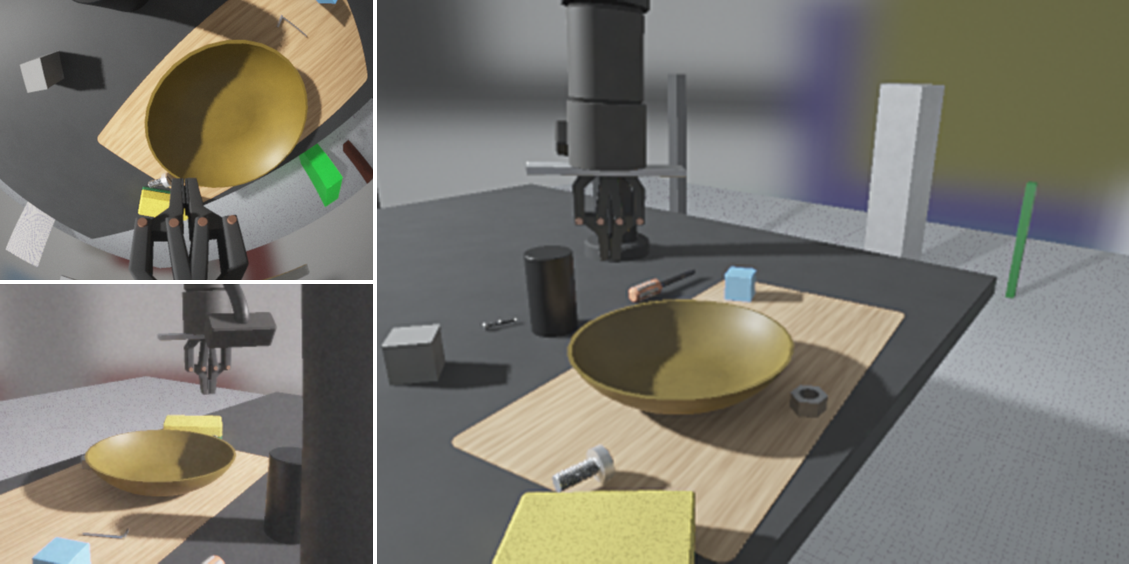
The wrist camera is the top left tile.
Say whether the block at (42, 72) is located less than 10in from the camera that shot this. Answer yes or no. Yes
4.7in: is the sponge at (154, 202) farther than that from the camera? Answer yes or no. Yes
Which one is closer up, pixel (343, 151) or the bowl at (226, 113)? The bowl at (226, 113)
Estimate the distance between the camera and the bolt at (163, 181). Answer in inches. 9.7in
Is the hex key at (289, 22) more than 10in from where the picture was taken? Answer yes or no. No
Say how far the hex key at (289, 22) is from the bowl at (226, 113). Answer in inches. 5.3in
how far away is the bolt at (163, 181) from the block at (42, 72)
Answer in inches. 8.4in
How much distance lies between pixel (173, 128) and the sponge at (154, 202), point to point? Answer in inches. 5.7in
